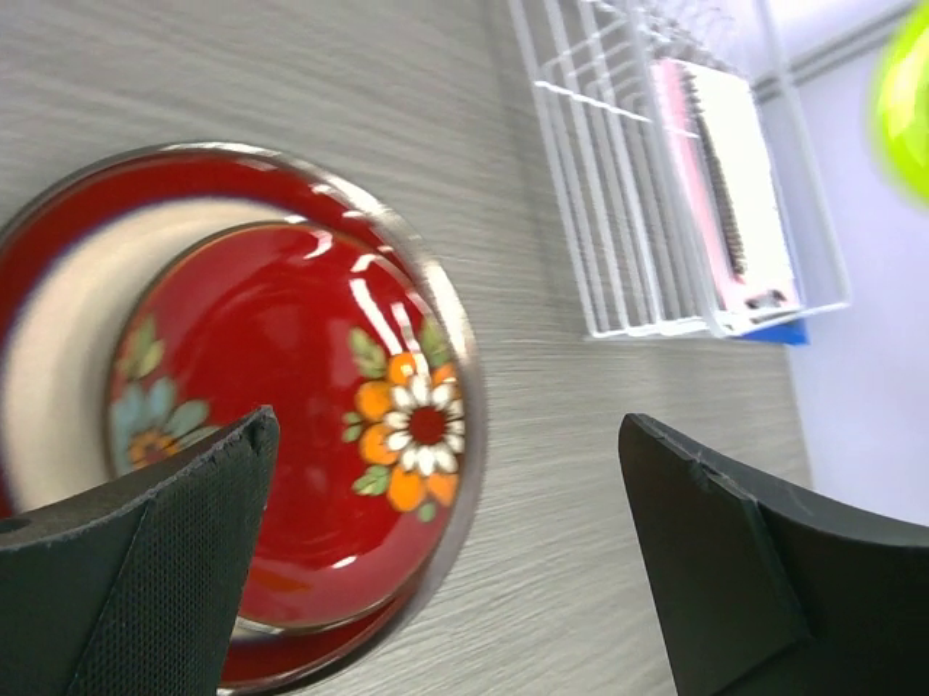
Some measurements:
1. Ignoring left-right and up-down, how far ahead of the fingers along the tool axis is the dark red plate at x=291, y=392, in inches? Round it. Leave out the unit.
2
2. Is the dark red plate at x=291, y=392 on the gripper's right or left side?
left
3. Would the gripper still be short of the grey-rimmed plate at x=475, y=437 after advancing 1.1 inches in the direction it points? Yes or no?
Yes.
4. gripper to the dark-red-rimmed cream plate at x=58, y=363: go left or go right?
left
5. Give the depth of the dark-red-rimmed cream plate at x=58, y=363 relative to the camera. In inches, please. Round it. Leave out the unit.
7
